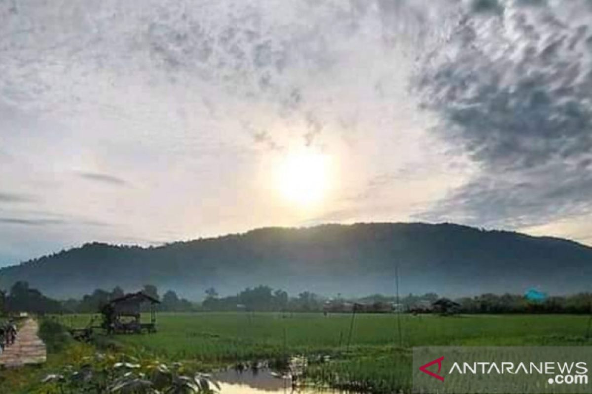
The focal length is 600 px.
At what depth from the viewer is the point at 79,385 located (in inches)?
112

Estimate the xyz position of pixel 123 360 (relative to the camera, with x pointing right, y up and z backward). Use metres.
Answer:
(-0.79, -0.75, -2.75)

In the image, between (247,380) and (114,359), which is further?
(247,380)

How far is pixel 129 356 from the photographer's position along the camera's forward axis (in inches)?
116

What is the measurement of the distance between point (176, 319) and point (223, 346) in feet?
85.1

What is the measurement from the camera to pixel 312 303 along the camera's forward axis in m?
74.2

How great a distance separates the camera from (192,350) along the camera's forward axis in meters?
18.6

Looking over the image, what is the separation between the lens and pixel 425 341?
61.3 ft

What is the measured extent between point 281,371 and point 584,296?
23670mm

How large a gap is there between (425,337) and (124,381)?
19.0m

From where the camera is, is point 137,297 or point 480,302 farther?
point 480,302

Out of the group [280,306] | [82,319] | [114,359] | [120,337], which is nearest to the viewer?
[114,359]

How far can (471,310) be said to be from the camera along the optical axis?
39.7 m

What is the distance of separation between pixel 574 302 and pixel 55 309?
47.0 m

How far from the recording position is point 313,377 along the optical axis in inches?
510

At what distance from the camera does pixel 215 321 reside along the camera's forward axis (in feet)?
134

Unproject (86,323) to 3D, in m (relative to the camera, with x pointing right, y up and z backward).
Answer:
(-13.28, -8.00, -37.94)

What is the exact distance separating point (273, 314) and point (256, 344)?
34.2m

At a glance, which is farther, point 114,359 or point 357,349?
point 357,349

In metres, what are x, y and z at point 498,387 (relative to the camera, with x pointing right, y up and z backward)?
(2.59, -2.45, -7.69)

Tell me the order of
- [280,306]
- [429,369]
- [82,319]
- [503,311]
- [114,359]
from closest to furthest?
[114,359], [429,369], [503,311], [82,319], [280,306]

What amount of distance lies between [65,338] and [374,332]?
1199 cm

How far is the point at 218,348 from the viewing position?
19281mm
